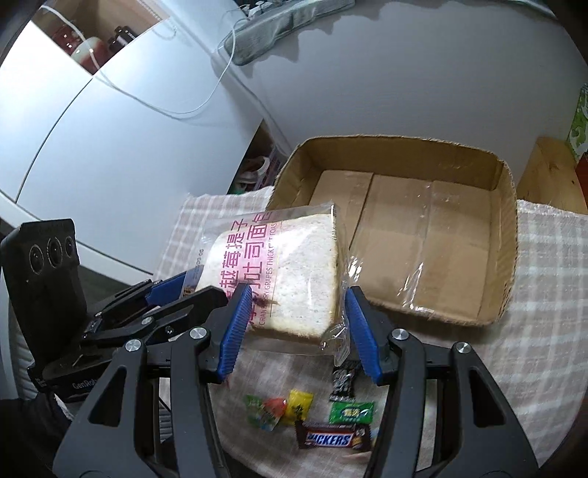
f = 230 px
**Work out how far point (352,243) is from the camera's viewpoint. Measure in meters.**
0.255 meters.

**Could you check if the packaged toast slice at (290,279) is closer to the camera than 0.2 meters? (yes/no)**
Yes.

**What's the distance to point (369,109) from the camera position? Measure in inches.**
22.7 inches.

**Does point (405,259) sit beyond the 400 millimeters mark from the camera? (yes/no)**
No.

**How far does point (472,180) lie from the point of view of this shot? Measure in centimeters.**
19.5 centimeters.

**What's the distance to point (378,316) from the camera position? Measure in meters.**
0.086 meters.

